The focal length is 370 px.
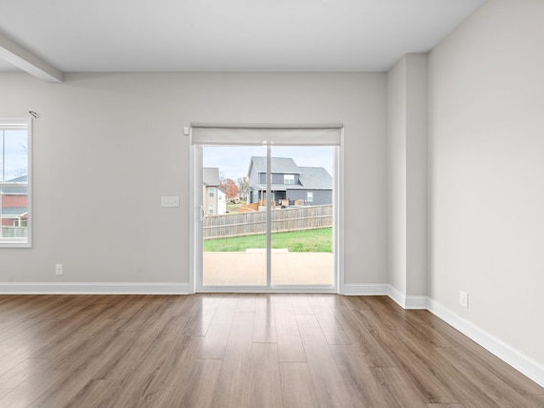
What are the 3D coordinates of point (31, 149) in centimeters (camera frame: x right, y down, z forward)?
(-299, -68, 461)

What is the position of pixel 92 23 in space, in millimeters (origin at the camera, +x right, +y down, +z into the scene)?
(-1612, -1625, 3335)

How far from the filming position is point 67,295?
15.0 ft

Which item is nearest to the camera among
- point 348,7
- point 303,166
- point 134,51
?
point 348,7

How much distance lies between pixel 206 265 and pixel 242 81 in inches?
93.5

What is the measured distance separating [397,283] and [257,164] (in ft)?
7.31

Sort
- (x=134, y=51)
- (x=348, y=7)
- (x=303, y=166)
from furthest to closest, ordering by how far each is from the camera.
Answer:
(x=303, y=166), (x=134, y=51), (x=348, y=7)

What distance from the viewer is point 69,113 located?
4.63m

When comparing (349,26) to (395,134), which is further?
(395,134)

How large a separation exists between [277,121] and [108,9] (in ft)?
7.24

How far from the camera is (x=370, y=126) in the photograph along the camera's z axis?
4.68m

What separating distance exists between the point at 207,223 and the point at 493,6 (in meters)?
3.64

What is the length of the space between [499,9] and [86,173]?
180 inches

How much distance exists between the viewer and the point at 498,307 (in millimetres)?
2903

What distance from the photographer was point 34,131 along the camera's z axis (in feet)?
15.2

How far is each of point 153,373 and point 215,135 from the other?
2936mm

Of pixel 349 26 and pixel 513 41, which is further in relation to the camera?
pixel 349 26

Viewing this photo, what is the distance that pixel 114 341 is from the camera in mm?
3069

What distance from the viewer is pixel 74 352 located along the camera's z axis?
112 inches

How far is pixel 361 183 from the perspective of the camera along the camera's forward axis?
468 cm

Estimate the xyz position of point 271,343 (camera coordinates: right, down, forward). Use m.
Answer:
(-0.01, 1.14, 3.05)

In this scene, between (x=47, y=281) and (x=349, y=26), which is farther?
(x=47, y=281)

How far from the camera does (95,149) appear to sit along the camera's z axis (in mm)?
4631
